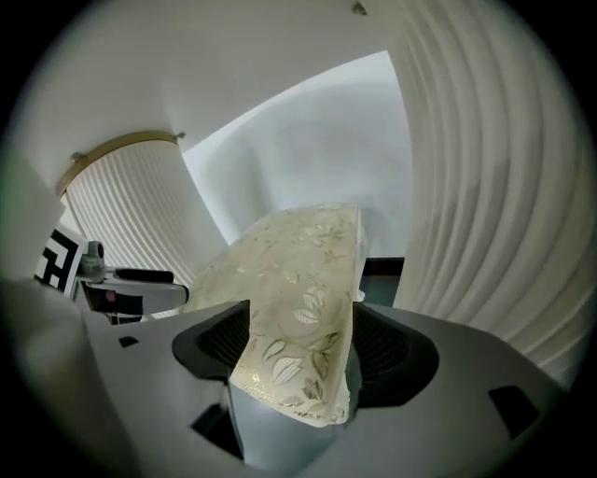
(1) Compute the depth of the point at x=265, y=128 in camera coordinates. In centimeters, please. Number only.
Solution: 38.9
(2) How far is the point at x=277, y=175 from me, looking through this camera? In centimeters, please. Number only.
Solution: 48.2
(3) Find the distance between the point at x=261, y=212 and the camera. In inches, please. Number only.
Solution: 22.4
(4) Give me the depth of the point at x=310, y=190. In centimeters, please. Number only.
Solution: 47.7
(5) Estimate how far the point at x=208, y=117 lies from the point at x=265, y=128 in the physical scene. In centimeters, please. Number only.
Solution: 24.8
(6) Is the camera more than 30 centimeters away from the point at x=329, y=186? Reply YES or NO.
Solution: YES
